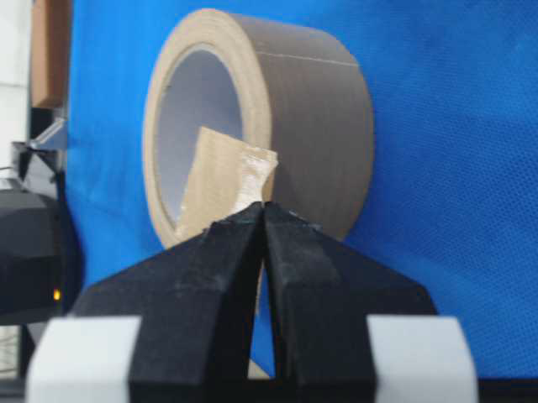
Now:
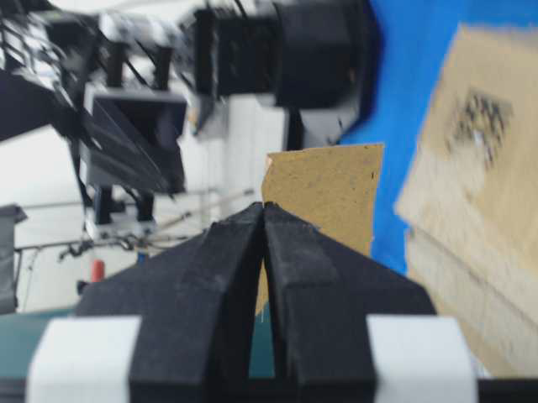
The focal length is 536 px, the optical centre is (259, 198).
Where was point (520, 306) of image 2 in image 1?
out of view
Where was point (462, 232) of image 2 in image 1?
out of view
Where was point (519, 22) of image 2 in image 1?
hidden
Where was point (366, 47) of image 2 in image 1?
[78, 267]
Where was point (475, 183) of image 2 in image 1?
out of view
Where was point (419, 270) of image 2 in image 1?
out of view
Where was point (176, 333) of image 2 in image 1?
on the gripper
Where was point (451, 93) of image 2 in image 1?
out of view
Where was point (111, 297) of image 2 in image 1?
on the gripper
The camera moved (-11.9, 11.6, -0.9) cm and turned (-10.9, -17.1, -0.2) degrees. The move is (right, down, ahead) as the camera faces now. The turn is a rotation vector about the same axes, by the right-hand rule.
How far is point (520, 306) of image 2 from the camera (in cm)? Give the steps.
Match in image 1: out of view, so can't triangulate
Depth ≈ 21.3 cm
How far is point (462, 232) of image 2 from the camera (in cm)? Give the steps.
Match in image 1: out of view, so can't triangulate
Depth ≈ 24.2 cm
